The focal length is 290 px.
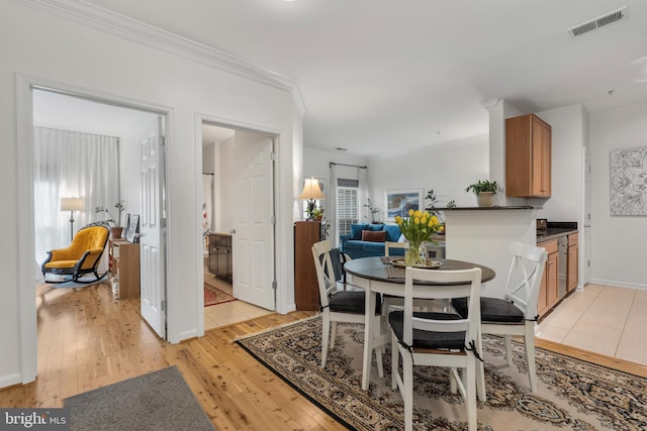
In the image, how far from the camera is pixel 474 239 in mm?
3197

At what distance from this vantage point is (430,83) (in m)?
3.59

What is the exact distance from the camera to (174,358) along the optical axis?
2416mm

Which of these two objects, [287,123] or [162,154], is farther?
[287,123]

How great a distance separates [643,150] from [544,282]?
2.97 metres

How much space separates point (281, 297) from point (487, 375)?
84.2 inches

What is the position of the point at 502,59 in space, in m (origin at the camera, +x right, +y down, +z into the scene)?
(1.85, -1.62, 3.04)

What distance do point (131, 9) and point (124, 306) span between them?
11.1ft

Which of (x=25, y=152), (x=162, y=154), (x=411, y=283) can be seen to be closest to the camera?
(x=411, y=283)

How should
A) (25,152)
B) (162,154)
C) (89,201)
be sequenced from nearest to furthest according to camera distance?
(25,152)
(162,154)
(89,201)

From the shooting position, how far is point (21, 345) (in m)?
2.05

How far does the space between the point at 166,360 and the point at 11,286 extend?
1.17 m

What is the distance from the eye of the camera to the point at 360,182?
27.1 ft

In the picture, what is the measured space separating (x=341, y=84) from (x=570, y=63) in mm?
2460

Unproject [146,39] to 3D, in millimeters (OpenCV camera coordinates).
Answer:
(-1511, -1498, 2504)

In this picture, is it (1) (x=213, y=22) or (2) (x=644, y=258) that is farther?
(2) (x=644, y=258)

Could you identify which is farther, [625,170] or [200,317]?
[625,170]

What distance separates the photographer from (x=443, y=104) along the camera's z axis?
4336mm

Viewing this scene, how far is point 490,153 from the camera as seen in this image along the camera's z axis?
14.1ft

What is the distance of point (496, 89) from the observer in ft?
12.4

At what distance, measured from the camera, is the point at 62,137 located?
5.38 meters

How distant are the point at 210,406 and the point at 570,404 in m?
2.22

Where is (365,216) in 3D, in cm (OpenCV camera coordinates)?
(118, 3, 827)
